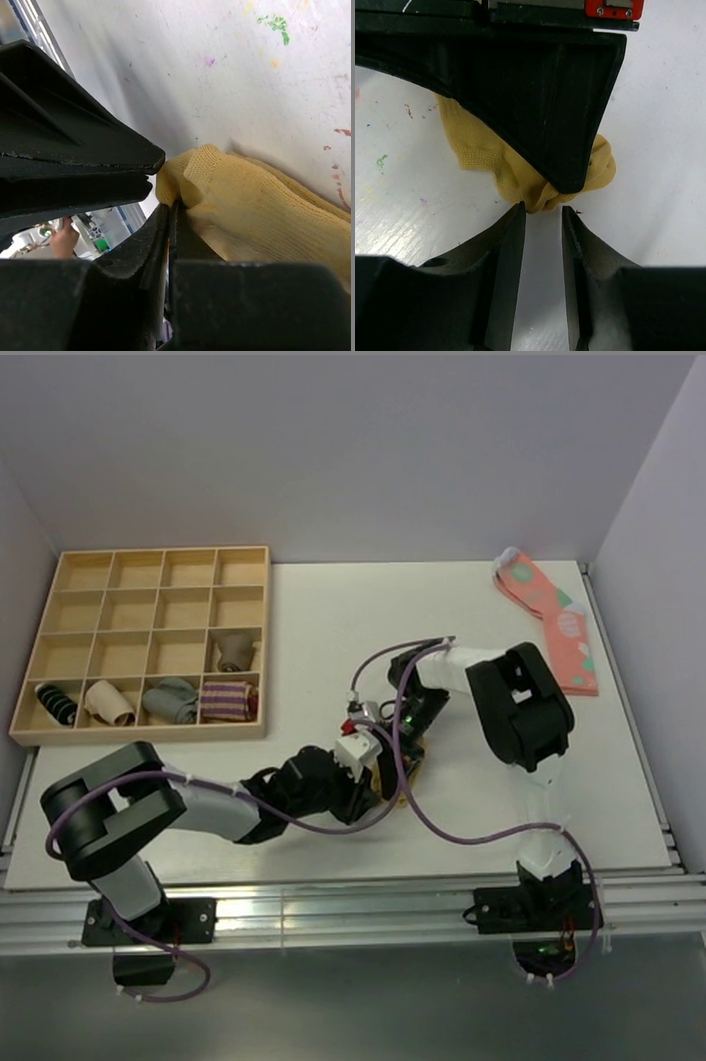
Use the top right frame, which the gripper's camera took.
How far is the mustard-yellow sock at x=478, y=150 from the end of the gripper fingers, in cm? Digits only.
4.7
